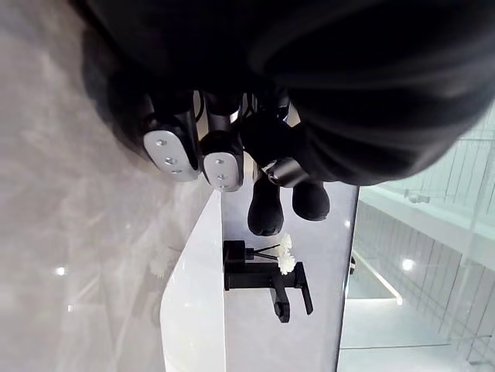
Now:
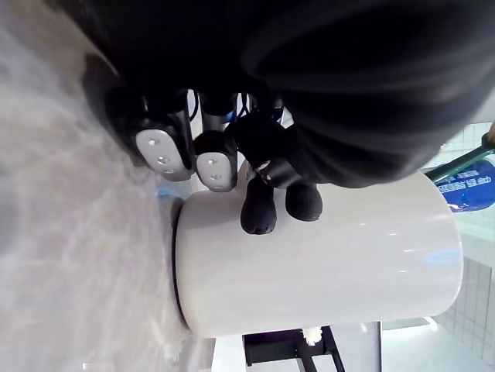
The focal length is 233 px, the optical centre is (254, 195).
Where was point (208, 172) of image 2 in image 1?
moved
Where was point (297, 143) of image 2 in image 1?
on the gripper
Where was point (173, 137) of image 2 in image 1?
on the gripper
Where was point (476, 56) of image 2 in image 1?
on the gripper
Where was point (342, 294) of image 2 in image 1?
hidden
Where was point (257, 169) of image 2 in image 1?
on the gripper
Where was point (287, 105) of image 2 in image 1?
on the gripper
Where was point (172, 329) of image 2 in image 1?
hidden
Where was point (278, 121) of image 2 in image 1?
on the gripper
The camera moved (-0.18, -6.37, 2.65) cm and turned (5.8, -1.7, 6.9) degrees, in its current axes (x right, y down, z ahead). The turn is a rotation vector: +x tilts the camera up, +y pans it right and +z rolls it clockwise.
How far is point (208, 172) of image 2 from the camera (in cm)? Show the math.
In image 1: it moved, so can't triangulate
Depth ~ 9.9 cm
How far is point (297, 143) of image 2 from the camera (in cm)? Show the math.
In image 1: it moves with the camera, so can't triangulate
Depth ~ 7.4 cm
